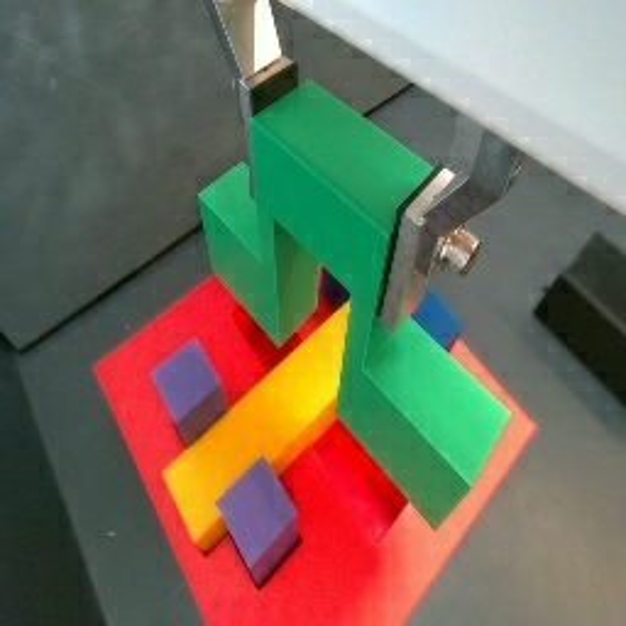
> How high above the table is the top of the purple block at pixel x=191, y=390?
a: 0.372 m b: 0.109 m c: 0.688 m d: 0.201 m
b
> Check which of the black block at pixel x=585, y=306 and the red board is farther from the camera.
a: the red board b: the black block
b
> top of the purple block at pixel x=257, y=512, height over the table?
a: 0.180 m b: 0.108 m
b
